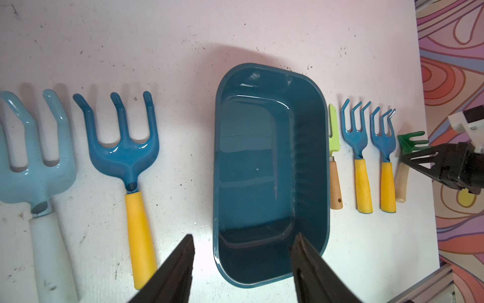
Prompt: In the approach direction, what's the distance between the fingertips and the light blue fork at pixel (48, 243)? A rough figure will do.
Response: 0.05 m

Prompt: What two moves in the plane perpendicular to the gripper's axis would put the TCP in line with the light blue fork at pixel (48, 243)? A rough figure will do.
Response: Left: 0.19 m; down: 0.06 m

